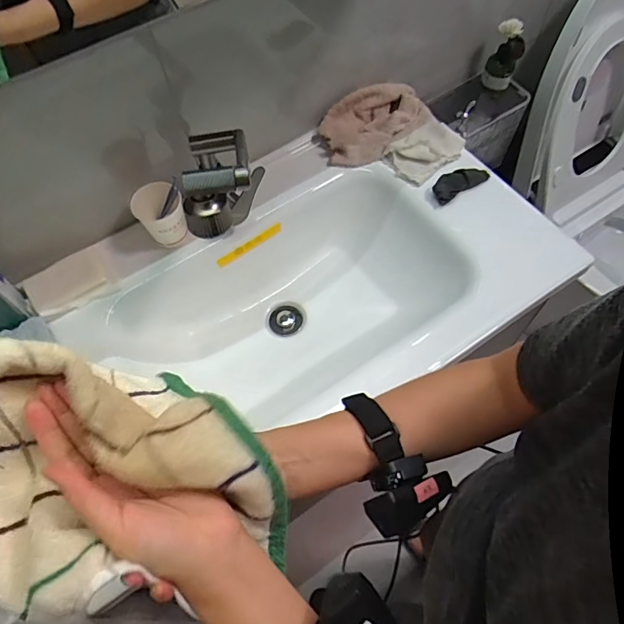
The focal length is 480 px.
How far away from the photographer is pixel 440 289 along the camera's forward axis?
75.0 cm

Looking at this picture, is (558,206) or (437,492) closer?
(437,492)

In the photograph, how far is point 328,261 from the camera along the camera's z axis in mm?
857

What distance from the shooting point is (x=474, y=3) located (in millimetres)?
1066

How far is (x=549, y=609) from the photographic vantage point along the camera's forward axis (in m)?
0.306

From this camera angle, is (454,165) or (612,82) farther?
(612,82)

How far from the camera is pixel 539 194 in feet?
4.035

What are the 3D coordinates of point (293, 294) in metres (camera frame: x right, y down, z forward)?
(-0.032, -0.031, 0.858)

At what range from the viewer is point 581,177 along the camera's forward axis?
1224mm

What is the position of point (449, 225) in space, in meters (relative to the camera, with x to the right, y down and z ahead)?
(0.213, -0.134, 0.747)

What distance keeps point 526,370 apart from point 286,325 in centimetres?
52.1

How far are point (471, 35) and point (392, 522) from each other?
1181 mm

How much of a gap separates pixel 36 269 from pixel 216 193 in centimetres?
39.5

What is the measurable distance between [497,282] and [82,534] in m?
0.599

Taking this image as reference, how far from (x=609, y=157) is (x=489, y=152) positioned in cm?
41.5

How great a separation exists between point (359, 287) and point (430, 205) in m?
0.185

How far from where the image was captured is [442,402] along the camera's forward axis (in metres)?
0.399

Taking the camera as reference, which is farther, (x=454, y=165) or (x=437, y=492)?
(x=454, y=165)

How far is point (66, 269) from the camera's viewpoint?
28.50 inches

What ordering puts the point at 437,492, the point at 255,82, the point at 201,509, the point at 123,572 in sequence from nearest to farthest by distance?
the point at 123,572, the point at 201,509, the point at 437,492, the point at 255,82

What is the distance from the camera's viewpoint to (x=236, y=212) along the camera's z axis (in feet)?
2.344

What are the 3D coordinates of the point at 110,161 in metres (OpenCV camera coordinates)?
(-0.311, -0.232, 0.746)

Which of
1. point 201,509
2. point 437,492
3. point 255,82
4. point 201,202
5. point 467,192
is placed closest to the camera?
point 201,509
